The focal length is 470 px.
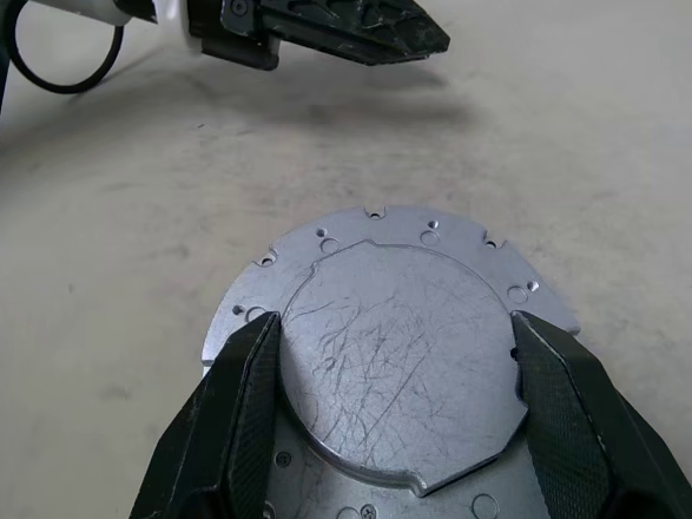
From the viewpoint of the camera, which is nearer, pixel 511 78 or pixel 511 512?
pixel 511 512

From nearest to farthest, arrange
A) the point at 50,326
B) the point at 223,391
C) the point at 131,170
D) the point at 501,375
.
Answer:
the point at 223,391 < the point at 501,375 < the point at 50,326 < the point at 131,170

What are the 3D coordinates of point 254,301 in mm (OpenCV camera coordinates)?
(-22, 10, 112)

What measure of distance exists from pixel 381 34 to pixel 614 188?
0.357 ft

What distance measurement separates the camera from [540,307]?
0.358ft

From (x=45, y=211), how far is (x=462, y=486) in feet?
0.657

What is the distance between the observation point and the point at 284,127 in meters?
0.223

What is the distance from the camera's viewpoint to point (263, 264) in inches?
4.69

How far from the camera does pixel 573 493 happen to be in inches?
2.82

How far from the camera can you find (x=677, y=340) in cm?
14.0

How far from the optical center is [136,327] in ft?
0.525

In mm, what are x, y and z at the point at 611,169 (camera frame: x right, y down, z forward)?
(109, -37, 190)

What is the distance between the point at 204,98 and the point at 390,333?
0.633 feet

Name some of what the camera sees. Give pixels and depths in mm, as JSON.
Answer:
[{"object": "lid", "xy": [399, 363], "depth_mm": 98}]

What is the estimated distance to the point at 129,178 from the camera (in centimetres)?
20.9

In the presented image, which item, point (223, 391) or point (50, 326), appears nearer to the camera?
point (223, 391)

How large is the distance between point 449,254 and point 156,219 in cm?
12.9

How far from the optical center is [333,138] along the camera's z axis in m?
0.215
